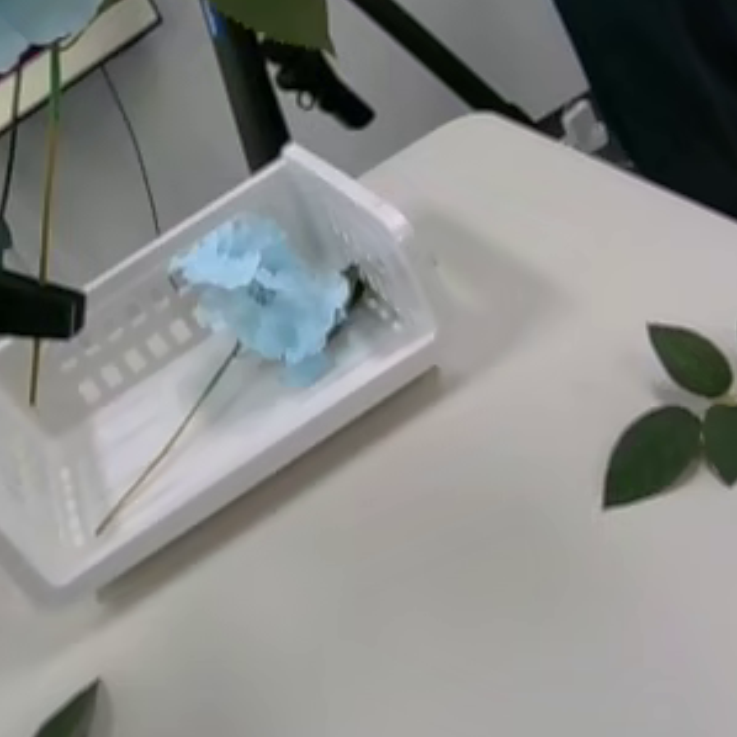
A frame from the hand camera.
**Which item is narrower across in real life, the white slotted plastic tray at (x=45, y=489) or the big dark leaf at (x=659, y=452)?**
big dark leaf

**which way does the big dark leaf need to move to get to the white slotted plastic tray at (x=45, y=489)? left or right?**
left

